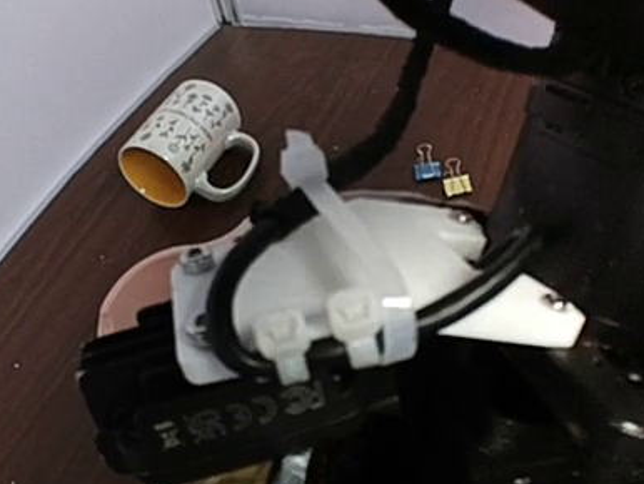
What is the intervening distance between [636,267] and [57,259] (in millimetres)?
589

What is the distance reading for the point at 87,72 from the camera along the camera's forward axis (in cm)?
68.6

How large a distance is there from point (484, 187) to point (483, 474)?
1.482ft

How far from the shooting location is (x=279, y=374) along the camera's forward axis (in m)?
0.088

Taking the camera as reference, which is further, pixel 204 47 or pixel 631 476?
pixel 204 47

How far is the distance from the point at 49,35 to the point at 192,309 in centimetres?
66.1

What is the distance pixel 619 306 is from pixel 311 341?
0.065 meters

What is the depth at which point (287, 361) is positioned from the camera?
8.7 cm

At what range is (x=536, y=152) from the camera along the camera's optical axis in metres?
0.114

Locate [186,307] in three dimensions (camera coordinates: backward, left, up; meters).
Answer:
(-0.101, 0.025, -0.012)

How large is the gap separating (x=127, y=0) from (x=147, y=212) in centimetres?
34.3

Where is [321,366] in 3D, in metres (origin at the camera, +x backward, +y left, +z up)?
(-0.087, 0.000, -0.020)

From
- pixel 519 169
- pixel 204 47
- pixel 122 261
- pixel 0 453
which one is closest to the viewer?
pixel 519 169

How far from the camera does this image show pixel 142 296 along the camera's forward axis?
47.1 centimetres

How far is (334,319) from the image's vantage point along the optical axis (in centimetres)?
8.5

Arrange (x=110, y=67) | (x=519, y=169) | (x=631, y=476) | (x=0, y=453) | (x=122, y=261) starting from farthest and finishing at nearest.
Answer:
(x=110, y=67), (x=122, y=261), (x=0, y=453), (x=519, y=169), (x=631, y=476)

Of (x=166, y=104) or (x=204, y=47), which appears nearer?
(x=166, y=104)

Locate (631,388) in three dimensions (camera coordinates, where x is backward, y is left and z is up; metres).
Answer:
(-0.094, -0.059, -0.027)

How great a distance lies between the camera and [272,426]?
98 mm

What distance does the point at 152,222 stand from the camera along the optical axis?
580 mm

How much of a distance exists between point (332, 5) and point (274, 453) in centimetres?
83.1

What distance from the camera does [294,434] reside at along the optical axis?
0.329ft

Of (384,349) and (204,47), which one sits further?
(204,47)
